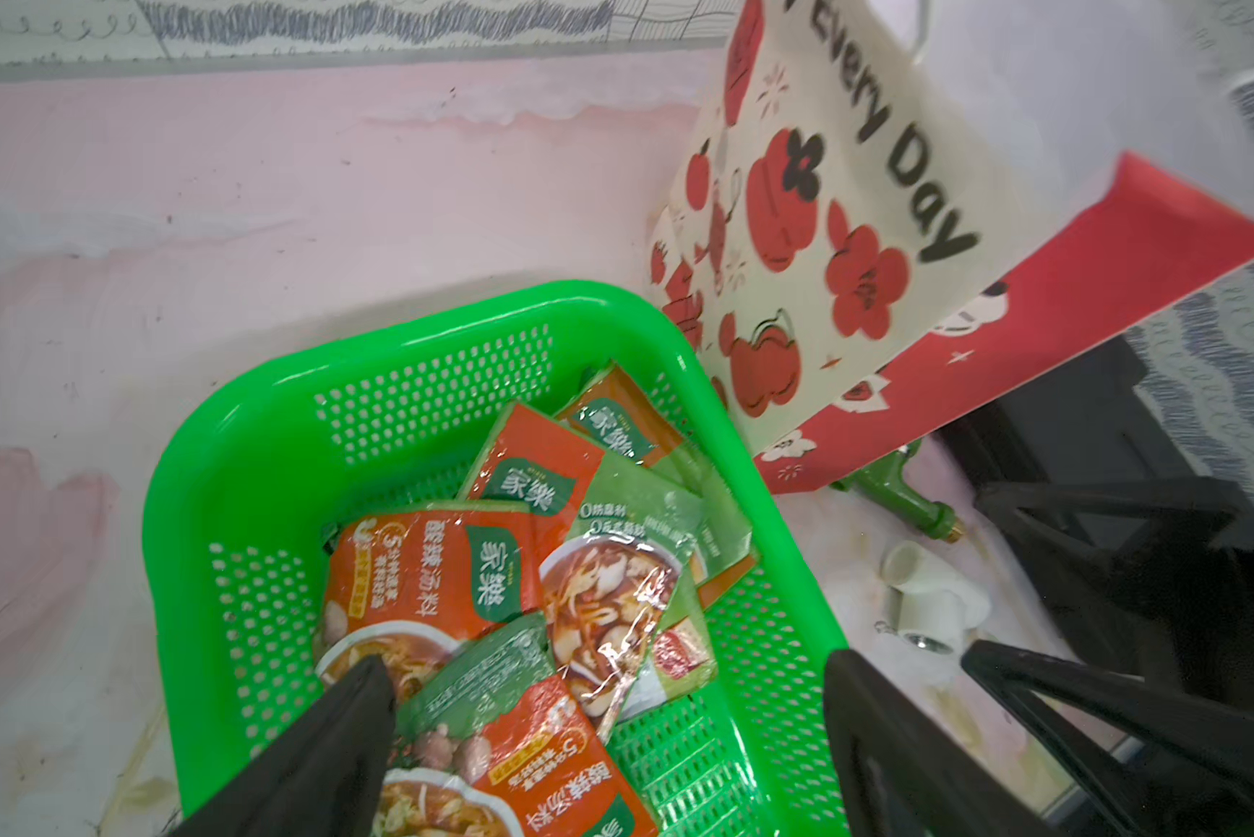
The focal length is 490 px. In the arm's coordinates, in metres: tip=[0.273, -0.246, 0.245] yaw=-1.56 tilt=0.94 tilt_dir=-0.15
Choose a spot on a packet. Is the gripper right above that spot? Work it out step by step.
Packet: pixel (432, 570)
Going straight down, the gripper lands at: (542, 669)
Offset right in the picture: about -0.058 m
Offset up in the picture: about 0.043 m
Picture right, in the arm's axes = (cos(yaw), sin(yaw)) = (cos(-1.56), sin(-1.56)) = (0.011, -1.000)
Picture up, in the arm's axes = (-sin(yaw), cos(yaw)) = (1.000, 0.011)
Move = offset right * picture right + offset up * picture up = -0.058 * (0.011, -1.000) + 0.043 * (1.000, 0.011) = (0.042, 0.058) m
New position = tip + move = (0.273, -0.246) + (0.042, 0.058) = (0.315, -0.188) m
Length of the move = sqrt(0.042^2 + 0.058^2) = 0.072 m
Lined up (within 0.02 m)? 0.072 >= 0.02, so no
